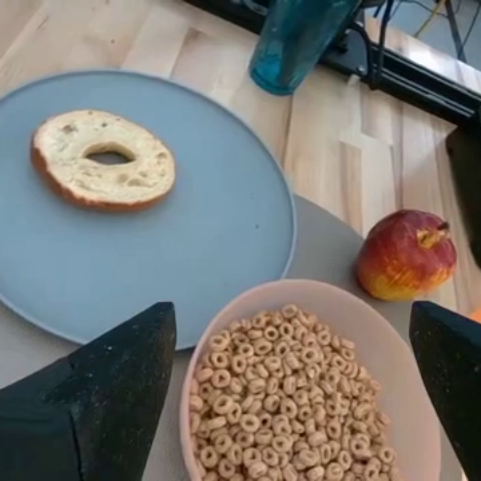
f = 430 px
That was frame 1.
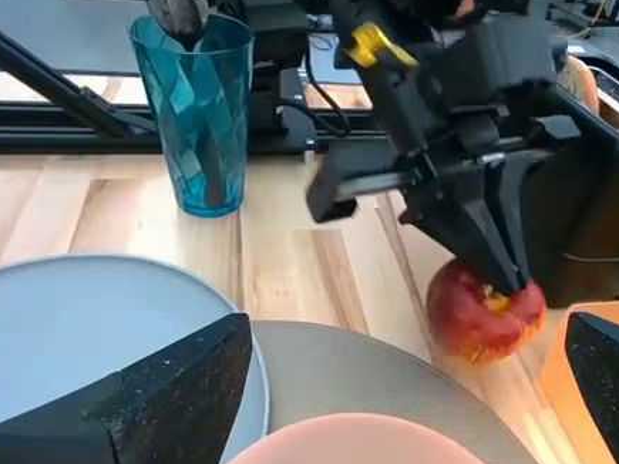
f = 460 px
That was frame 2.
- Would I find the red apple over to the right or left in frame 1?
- Right
